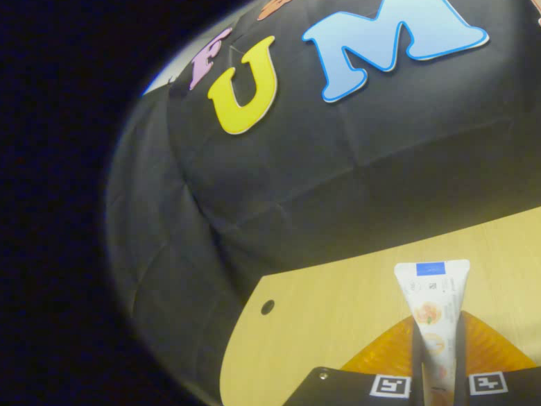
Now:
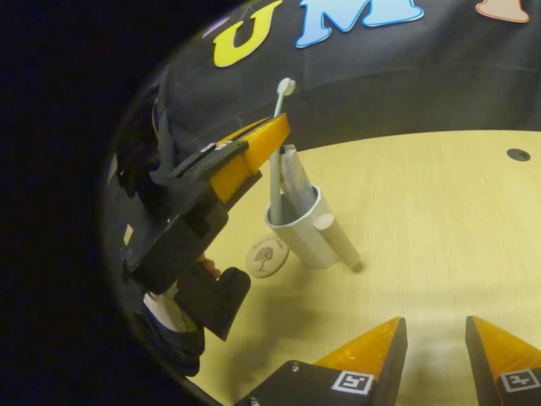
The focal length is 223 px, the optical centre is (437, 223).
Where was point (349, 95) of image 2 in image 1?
[425, 168]
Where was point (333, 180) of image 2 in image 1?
hidden
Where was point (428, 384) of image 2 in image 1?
out of view
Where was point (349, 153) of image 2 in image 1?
[454, 254]
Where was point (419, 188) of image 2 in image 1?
out of view
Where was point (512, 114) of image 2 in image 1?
out of view
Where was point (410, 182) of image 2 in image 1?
out of view
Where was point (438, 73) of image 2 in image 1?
[536, 123]
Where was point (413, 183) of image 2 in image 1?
out of view
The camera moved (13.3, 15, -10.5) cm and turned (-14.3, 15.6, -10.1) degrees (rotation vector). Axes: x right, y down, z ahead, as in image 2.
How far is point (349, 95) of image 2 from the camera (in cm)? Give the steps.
Same point in image 1: (425, 168)
Lens distortion: too large to triangulate
Depth by eye ≈ 46.1 cm
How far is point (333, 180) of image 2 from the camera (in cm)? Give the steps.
Same point in image 1: hidden, so can't triangulate
Depth by eye ≈ 41.4 cm
